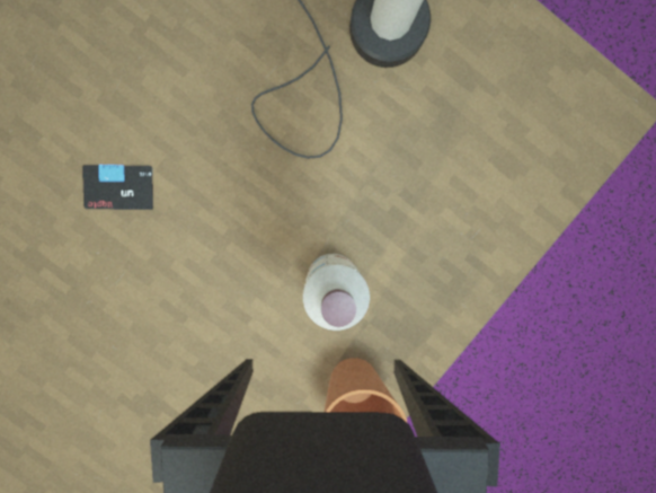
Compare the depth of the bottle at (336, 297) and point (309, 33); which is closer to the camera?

Checking the bottle at (336, 297) against point (309, 33), the one with less depth is the bottle at (336, 297).

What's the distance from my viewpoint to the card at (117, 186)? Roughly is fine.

The camera is separated from the card at (117, 186) by 395 mm.

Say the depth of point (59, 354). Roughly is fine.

Looking through the camera, point (59, 354) is about 413 mm away.

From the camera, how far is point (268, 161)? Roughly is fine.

The range from the camera to point (268, 161) is 398 mm.

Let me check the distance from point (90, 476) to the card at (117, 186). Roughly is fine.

The distance of point (90, 476) from the card at (117, 186) is about 381 mm.

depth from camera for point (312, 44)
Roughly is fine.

The camera is separated from point (312, 44) by 386 mm.

